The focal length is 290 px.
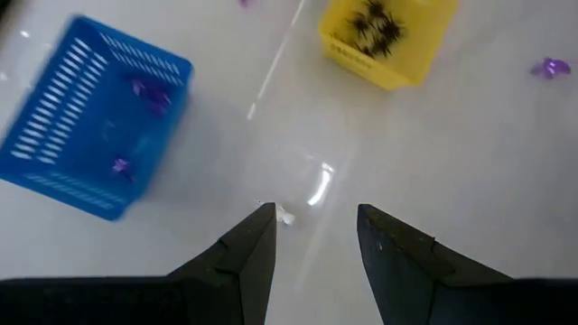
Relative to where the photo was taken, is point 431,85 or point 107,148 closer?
point 107,148

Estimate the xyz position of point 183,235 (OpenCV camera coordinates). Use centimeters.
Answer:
(-11.1, 7.1, 30.0)

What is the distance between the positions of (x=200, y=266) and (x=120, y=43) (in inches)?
11.09

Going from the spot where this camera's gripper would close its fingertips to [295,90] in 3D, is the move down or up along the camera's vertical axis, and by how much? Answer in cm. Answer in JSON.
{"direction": "up", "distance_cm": 10.3}

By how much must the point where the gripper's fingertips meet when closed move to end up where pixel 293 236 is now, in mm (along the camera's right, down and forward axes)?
(-9, 57, 202)

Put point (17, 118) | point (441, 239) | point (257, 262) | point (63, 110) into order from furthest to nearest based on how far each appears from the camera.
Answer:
point (441, 239) → point (63, 110) → point (17, 118) → point (257, 262)

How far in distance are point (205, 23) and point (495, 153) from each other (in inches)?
14.51

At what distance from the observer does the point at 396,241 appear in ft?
0.248

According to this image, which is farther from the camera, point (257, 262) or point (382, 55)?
point (382, 55)

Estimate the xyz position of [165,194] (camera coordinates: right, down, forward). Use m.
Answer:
(-0.130, 0.030, 0.302)

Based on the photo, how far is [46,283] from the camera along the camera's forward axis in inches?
1.38

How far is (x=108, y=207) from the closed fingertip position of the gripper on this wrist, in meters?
0.221

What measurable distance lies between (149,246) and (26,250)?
0.379 ft

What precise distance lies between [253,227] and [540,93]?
0.437 metres

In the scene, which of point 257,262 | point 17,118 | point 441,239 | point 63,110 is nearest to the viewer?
point 257,262

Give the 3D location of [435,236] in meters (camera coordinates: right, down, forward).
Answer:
(0.162, 0.080, 0.328)

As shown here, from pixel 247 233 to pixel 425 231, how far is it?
0.302m

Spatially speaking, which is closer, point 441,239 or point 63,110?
point 63,110

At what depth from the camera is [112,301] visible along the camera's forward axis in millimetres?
36

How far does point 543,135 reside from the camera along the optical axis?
1.163 feet

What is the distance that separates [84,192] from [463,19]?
1.514 feet

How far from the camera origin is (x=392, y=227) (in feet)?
0.277

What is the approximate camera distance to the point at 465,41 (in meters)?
0.356

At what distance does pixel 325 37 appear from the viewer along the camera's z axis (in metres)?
0.284

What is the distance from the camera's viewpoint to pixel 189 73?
10.13 inches

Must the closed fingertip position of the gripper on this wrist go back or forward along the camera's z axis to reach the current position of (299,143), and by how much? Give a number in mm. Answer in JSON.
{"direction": "forward", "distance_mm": 212}

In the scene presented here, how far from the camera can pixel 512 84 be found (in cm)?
35.7
